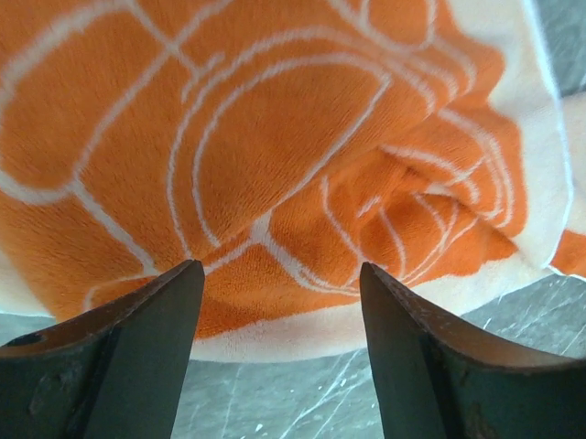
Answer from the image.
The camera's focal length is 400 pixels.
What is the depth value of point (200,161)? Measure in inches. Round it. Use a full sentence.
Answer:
In this image, the depth of point (200,161) is roughly 7 inches.
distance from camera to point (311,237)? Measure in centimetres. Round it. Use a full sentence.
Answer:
The estimated depth of point (311,237) from the camera is 21 centimetres.
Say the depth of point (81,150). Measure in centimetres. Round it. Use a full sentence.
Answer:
Point (81,150) is at a depth of 15 centimetres.
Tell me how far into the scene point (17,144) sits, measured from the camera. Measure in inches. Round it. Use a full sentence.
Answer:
Looking through the camera, point (17,144) is about 6 inches away.
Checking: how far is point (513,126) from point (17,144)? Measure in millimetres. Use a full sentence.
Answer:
A straight line from point (513,126) to point (17,144) would be 249 millimetres long.
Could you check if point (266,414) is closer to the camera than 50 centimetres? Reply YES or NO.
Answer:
YES
